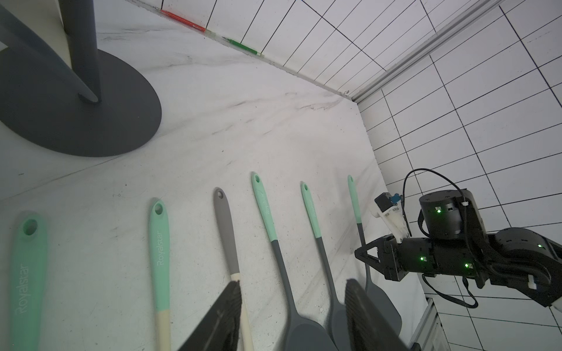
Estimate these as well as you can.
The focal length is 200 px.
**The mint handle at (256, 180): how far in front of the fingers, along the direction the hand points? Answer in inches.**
Around 9.4 in to go.

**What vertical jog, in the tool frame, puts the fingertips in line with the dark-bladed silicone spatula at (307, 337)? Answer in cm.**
You'd move 25.2 cm down.

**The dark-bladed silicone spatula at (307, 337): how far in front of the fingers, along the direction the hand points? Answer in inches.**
Around 4.0 in to go.

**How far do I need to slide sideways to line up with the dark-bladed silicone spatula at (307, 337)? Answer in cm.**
Around 2.5 cm right.

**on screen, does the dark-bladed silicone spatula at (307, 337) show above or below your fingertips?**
The dark-bladed silicone spatula at (307, 337) appears below the fingertips in the image.

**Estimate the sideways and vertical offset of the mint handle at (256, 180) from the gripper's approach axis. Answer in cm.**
Go 5.9 cm left and 7.3 cm down.

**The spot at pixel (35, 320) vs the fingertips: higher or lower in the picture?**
In the picture, the spot at pixel (35, 320) appears lower than the fingertips.

